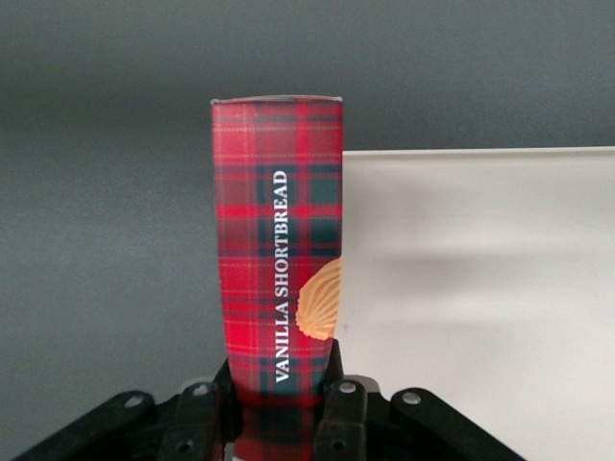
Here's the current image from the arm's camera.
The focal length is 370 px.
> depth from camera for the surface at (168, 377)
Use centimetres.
27.6
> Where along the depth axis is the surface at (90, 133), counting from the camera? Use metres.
0.268
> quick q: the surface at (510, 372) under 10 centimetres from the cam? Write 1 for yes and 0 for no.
0
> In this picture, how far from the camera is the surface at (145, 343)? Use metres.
0.274
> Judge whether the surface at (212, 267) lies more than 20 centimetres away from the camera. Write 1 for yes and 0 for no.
1
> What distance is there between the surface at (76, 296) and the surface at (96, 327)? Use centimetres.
2.7
